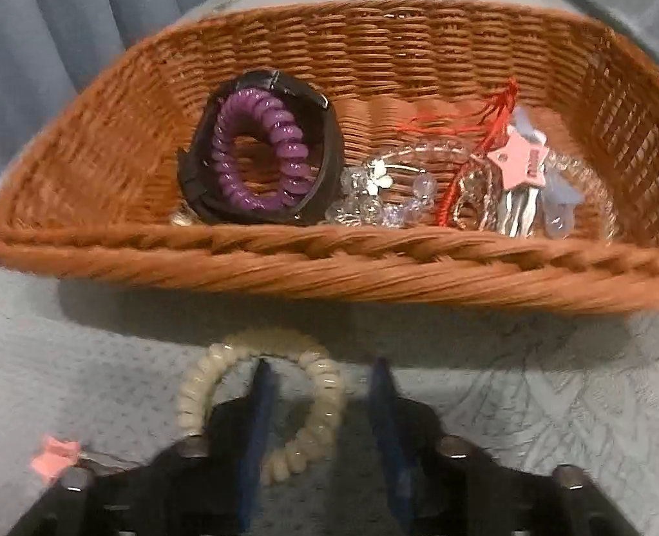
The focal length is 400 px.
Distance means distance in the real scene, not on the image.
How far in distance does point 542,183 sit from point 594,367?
0.068 metres

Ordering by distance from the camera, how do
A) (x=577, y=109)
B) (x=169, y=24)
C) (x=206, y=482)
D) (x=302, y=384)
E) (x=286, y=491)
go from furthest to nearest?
1. (x=169, y=24)
2. (x=577, y=109)
3. (x=302, y=384)
4. (x=286, y=491)
5. (x=206, y=482)

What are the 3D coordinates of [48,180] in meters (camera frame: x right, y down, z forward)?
(-0.125, -0.040, 0.143)

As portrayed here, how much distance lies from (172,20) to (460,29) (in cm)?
72.1

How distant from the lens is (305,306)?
0.474 feet

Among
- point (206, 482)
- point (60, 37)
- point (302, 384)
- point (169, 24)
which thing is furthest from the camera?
point (169, 24)

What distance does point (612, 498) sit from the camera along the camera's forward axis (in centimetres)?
8.6

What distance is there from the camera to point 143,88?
0.199 metres

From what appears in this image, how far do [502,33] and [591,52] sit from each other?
0.055 m

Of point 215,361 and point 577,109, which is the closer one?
point 215,361

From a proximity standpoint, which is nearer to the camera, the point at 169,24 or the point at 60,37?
the point at 60,37

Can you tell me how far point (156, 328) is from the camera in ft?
0.486

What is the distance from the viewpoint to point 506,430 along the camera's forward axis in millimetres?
109

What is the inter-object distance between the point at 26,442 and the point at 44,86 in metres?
0.546

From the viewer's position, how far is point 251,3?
0.531 meters

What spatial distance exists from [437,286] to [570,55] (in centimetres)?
20.0

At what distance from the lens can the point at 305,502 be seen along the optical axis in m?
0.104

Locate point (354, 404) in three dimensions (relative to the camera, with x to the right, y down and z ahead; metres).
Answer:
(0.008, 0.043, 0.122)

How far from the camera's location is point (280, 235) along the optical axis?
8.4 centimetres

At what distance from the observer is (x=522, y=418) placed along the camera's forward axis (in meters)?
0.110

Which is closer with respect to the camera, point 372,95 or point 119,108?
point 119,108

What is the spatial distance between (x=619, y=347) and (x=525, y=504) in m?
0.093

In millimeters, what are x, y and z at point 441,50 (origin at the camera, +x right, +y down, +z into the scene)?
(63, -122, 194)
